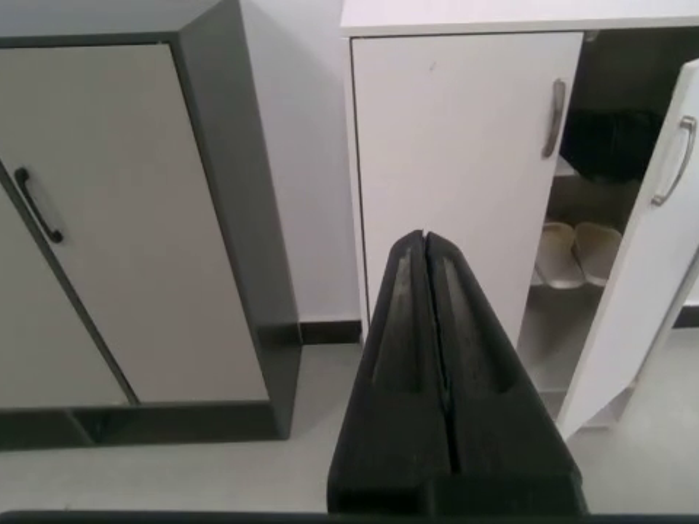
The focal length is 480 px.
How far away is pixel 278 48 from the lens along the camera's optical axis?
74.2cm

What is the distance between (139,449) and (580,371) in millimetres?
820

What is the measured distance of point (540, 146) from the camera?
0.540 m

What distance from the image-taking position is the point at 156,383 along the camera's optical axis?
824 millimetres

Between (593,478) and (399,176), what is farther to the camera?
(593,478)

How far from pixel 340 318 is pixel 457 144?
2.012ft

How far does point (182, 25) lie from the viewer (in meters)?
0.504

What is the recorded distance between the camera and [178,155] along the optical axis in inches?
22.12

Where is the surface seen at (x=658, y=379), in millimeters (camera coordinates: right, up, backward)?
(645, -245, -961)

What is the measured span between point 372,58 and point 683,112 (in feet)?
0.948

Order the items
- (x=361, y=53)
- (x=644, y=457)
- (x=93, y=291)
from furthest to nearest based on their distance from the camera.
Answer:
1. (x=644, y=457)
2. (x=93, y=291)
3. (x=361, y=53)

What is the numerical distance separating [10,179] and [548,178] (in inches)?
25.02

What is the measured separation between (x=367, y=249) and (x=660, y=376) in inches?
29.67

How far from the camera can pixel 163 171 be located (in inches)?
22.66

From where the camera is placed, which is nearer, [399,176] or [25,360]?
[399,176]

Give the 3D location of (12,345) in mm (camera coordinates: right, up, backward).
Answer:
(-522, -130, -787)

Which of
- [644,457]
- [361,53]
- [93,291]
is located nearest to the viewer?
[361,53]

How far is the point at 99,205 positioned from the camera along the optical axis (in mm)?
614

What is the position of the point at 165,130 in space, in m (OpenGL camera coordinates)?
(-0.200, 0.144, -0.545)

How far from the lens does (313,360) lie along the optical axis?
1084 millimetres

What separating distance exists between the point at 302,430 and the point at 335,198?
45.7cm

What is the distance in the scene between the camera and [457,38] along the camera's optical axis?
472 millimetres

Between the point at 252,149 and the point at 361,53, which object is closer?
the point at 361,53
